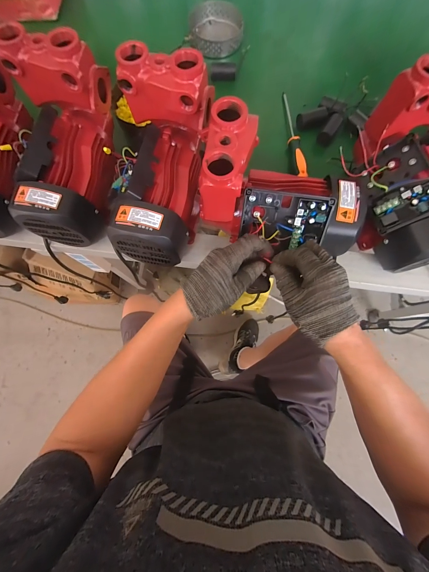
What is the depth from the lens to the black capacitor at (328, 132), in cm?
50.1
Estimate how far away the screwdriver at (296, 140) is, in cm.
49.5
